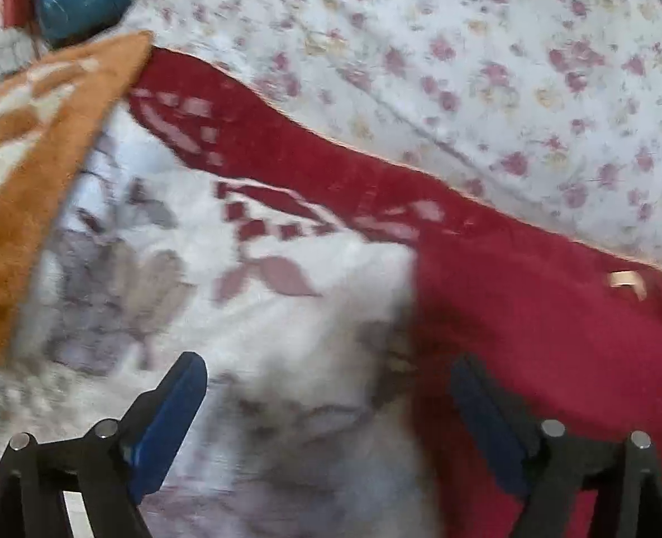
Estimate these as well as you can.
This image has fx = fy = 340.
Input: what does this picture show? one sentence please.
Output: a robot gripper is held open over some patterned blankets and fabrics.
Input: Between the flowered sheet located at <503, 27> and the blanket located at <279, 334>, how far is it? Answer in a sentence.
Output: As the crow flies, the blanket located at <279, 334> to the flowered sheet located at <503, 27> is 37.5 cm.
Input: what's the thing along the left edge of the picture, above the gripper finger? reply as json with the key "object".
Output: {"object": "orange and cream cloth"}
Input: How far from the camera would you say the blanket located at <279, 334> is? Tell me briefly.
Output: The depth of the blanket located at <279, 334> is 20.8 cm.
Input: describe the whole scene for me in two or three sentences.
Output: a cream and dark red blanket with a leafy floral pattern is spread out, next to a white fabric with small pink flowers. an orange and cream cloth pokes in from the left. two dark gripper fingers with blue pads reach in from the bottom of the view.
